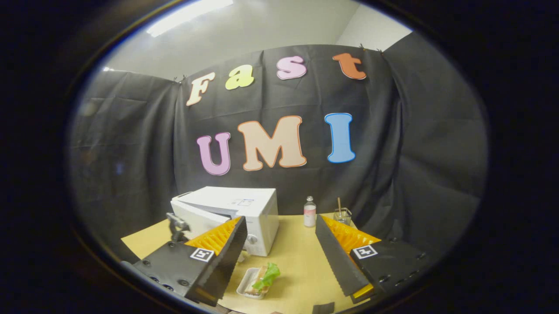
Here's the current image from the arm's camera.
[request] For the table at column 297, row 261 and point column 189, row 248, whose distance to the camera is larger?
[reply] the table at column 297, row 261
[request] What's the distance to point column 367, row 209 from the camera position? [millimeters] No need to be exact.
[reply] 702 millimeters
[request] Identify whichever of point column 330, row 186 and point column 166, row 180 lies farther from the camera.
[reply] point column 166, row 180
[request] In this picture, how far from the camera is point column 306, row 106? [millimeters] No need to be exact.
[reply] 700 millimeters
